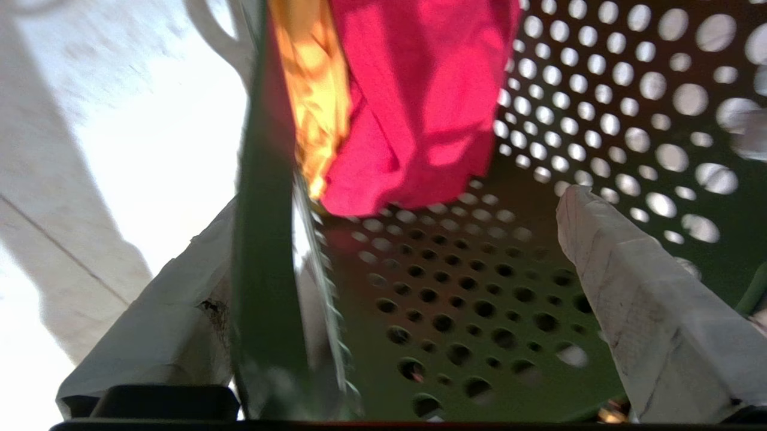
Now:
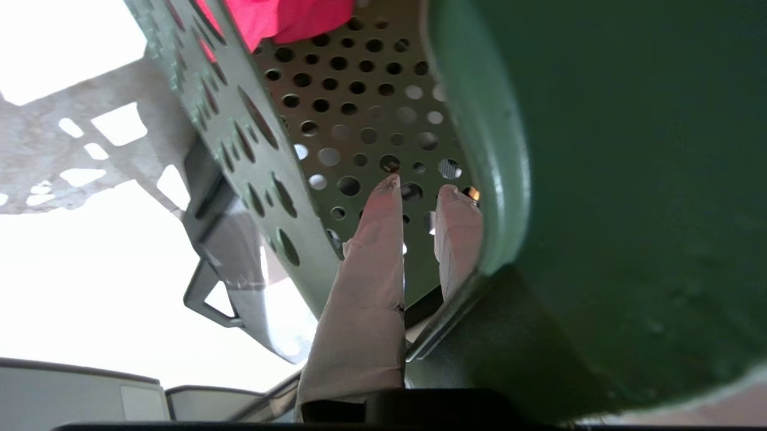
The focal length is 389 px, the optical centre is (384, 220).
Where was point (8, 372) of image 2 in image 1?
out of view
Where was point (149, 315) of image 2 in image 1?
out of view
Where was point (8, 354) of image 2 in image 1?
out of view
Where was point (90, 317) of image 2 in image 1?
out of view
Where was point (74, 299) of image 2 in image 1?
out of view
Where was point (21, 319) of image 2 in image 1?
out of view
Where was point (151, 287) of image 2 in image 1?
out of view
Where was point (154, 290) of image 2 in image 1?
out of view
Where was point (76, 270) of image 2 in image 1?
out of view
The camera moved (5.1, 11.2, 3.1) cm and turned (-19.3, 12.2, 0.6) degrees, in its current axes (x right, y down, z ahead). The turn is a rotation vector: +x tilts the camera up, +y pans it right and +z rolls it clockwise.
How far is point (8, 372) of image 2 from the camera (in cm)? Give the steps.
In image 1: out of view, so can't triangulate
Depth ~ 75.4 cm
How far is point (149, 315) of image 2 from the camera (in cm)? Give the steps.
In image 1: out of view, so can't triangulate
Depth ~ 86.6 cm
